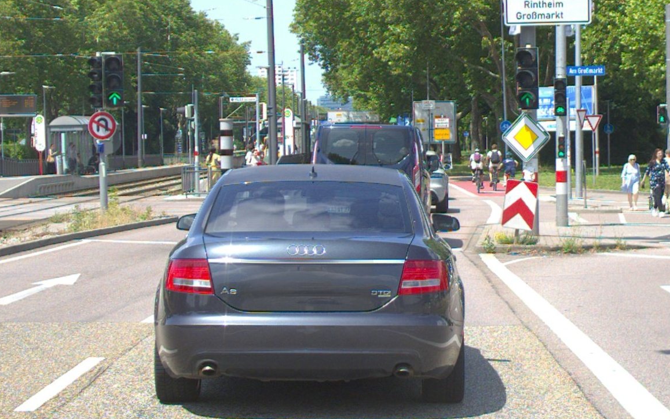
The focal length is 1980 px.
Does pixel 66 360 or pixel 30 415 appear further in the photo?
pixel 66 360

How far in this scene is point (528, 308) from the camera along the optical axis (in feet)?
63.5

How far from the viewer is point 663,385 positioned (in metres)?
12.9

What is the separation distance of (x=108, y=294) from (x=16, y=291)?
1.10 m

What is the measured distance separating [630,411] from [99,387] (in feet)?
11.1

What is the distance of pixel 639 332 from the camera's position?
655 inches

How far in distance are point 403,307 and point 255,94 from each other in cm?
5889

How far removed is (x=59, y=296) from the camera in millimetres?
20490

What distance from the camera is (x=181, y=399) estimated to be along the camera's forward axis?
37.4ft

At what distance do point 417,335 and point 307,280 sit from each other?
666 mm

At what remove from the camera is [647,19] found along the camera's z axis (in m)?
77.5

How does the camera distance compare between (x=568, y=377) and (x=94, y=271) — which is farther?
(x=94, y=271)

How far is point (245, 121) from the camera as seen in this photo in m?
62.2

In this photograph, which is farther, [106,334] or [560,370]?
[106,334]

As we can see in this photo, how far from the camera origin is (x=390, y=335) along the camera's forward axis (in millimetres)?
10665

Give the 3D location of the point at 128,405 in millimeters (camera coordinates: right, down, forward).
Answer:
(-1231, 1164, 11921)

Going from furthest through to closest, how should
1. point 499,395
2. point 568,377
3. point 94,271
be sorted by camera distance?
point 94,271 > point 568,377 > point 499,395

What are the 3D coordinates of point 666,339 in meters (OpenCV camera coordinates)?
(2.70, 1.05, 16.06)

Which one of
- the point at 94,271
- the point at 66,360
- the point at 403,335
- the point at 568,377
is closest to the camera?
the point at 403,335

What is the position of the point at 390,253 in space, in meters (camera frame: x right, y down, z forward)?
(0.30, 0.24, 10.79)

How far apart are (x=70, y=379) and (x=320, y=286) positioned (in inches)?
114

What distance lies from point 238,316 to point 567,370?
3693mm

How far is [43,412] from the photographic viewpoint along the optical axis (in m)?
11.6
